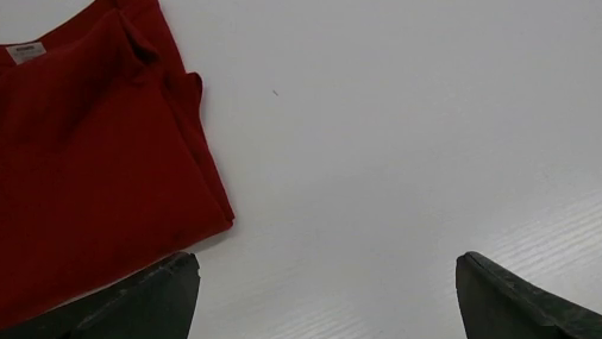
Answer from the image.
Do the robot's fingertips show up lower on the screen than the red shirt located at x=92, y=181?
yes

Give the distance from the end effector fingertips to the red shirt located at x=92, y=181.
234 millimetres

